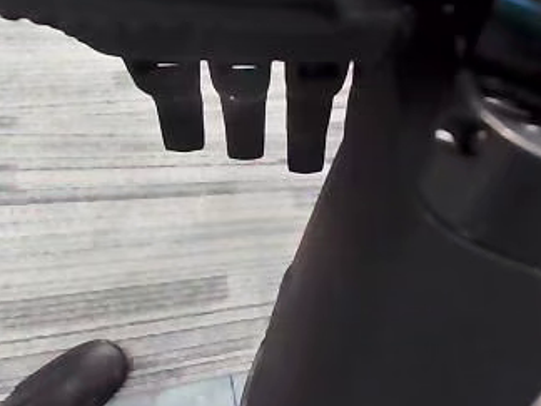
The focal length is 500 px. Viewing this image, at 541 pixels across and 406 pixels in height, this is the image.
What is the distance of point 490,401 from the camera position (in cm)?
6.7

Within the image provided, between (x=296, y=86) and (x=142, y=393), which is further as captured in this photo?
(x=142, y=393)

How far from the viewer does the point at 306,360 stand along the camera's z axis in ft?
0.244

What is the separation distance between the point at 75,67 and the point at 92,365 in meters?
0.368

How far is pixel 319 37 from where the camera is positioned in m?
0.062

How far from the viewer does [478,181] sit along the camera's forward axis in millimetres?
53

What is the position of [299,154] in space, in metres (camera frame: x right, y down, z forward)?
(0.010, -0.017, 0.169)

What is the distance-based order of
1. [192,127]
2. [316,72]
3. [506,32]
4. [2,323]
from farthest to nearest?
[2,323]
[192,127]
[316,72]
[506,32]

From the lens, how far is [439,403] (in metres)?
0.068

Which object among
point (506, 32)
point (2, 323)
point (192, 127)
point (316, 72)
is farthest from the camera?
point (2, 323)

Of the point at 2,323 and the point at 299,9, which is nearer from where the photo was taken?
the point at 299,9

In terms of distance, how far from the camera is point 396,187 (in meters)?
0.060

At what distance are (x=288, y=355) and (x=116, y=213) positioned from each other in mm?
591

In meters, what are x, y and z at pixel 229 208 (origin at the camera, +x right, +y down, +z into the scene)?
(-0.055, 0.005, 0.682)

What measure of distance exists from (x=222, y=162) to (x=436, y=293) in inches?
25.27

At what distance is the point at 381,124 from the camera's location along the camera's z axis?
0.201 feet

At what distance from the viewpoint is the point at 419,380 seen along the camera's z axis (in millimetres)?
67

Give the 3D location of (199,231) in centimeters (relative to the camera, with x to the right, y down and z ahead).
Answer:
(-9.2, 3.5, 66.3)

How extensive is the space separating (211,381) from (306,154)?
0.524 metres

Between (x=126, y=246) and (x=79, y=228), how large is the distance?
0.058m

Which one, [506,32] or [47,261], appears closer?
[506,32]

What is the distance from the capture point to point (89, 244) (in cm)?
62.0

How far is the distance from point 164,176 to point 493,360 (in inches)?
24.65
